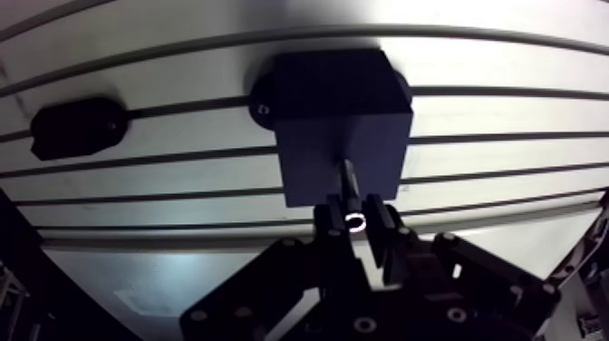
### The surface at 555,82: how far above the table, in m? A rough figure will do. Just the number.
0.00

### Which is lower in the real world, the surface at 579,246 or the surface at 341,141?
surface at 579,246

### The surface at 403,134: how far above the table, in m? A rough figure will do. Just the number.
0.07

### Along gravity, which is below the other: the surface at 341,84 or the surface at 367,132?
surface at 341,84

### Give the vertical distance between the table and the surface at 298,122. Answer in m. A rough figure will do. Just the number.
0.07

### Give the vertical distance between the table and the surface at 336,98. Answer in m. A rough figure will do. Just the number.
0.06

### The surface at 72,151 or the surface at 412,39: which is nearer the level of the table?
surface at 412,39

